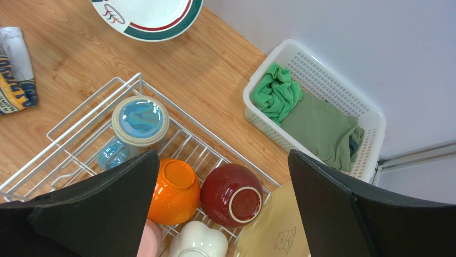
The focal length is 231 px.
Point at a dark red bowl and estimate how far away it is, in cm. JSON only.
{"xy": [230, 195], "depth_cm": 36.7}
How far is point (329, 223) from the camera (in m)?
0.092
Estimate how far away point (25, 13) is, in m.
0.512
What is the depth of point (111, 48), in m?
0.548
